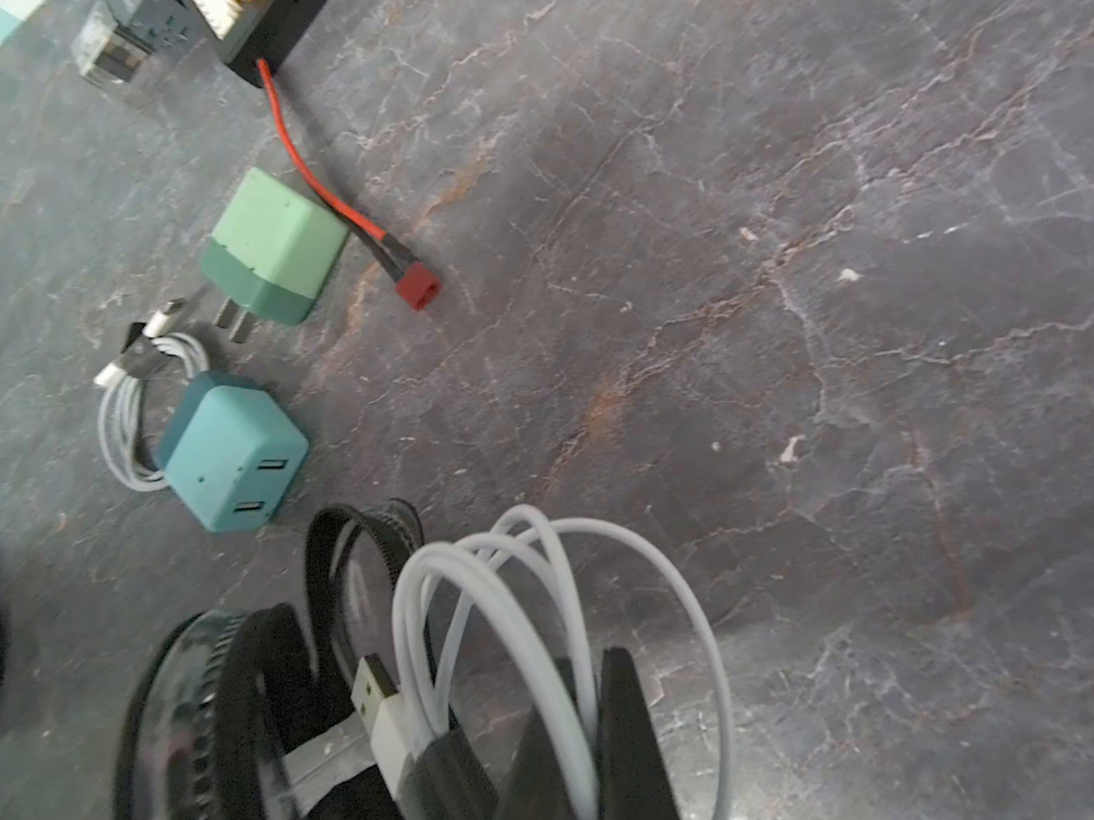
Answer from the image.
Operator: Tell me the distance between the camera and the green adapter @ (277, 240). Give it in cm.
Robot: around 20.5 cm
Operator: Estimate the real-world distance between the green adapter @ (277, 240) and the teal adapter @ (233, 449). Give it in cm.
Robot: around 7.3 cm
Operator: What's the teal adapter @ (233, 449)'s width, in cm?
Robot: around 4.8 cm
